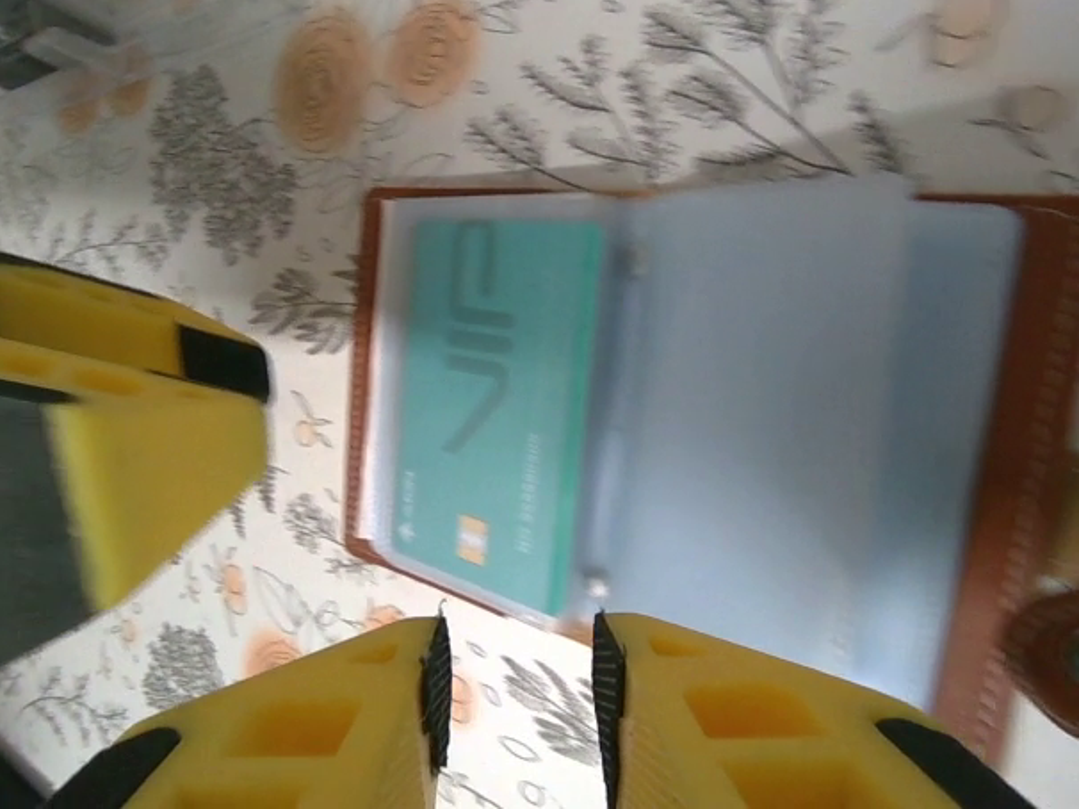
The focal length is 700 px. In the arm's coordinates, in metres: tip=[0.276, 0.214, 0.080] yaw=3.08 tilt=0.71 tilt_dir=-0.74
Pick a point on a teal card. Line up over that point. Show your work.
Teal card: at (486, 408)
Spot straight below the gripper: (677, 549)
Offset right in the picture ~ -0.046 m
Offset up in the picture ~ 0.028 m
Picture right, in the arm's axes = (cos(yaw), sin(yaw)) = (cos(3.08), sin(3.08)) = (-0.998, 0.062)
Picture up, in the arm's axes = (-sin(yaw), cos(yaw)) = (-0.062, -0.998)
Move = offset right * picture right + offset up * picture up = -0.046 * (-0.998, 0.062) + 0.028 * (-0.062, -0.998) = (0.044, -0.031) m
Target = tip + move = (0.276, 0.214) + (0.044, -0.031) = (0.320, 0.183) m
Length of the move = sqrt(0.044**2 + (-0.031)**2) = 0.054 m
Lined up before moving (within 0.02 m)? 0.054 >= 0.02, so no
